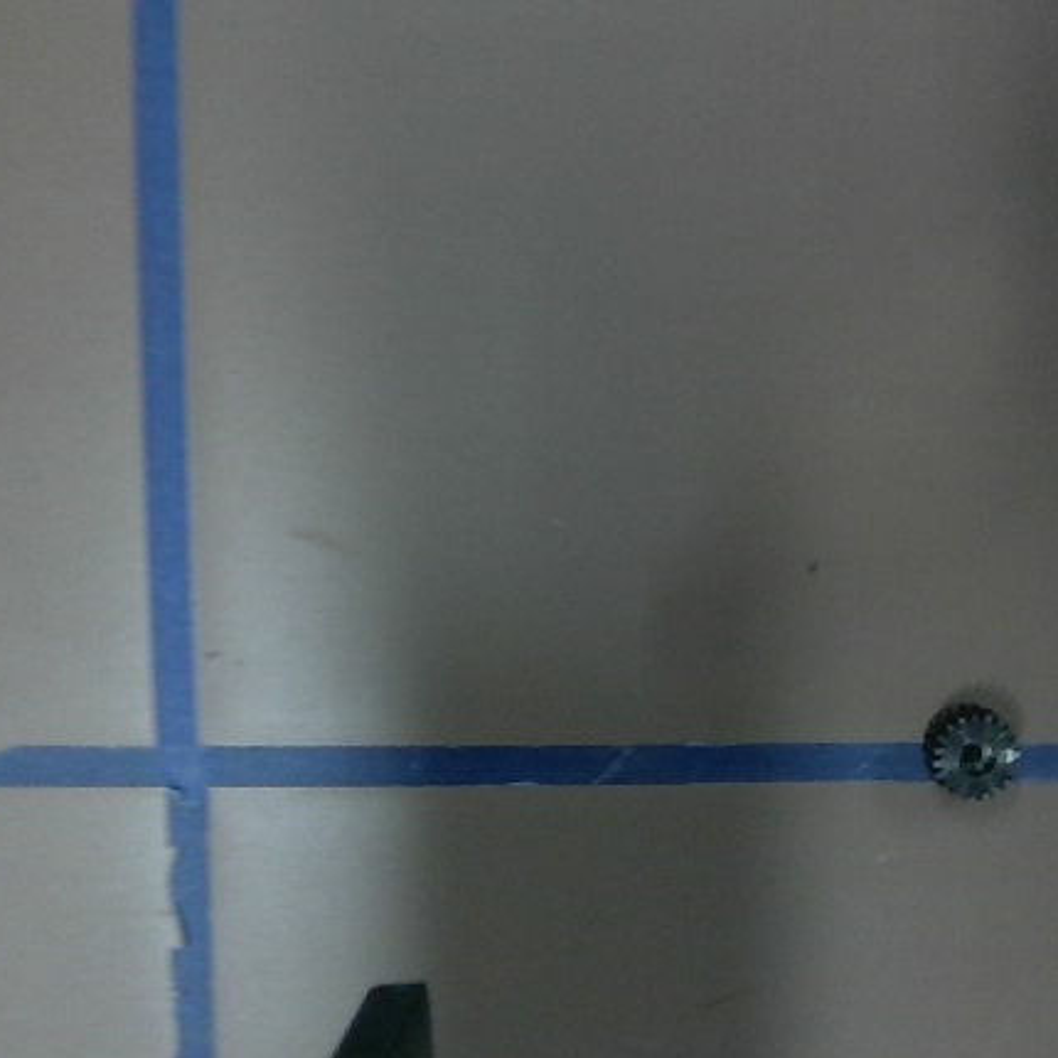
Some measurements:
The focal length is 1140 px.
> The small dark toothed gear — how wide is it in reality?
2.4 centimetres
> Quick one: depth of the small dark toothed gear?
28.4 centimetres
